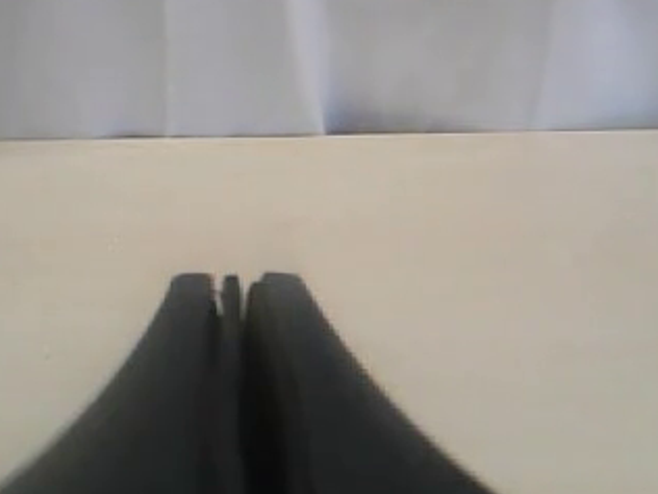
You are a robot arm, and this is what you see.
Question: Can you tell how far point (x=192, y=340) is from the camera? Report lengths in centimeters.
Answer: 10.2 centimeters.

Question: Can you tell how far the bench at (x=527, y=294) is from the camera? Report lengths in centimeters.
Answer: 53.0 centimeters.

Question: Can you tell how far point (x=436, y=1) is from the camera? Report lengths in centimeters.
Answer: 66.6 centimeters.

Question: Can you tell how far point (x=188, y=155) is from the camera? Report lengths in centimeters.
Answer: 68.3 centimeters.

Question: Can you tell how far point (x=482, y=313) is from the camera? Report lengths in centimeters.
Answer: 51.6 centimeters.

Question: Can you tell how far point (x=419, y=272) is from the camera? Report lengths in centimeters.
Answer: 55.1 centimeters.

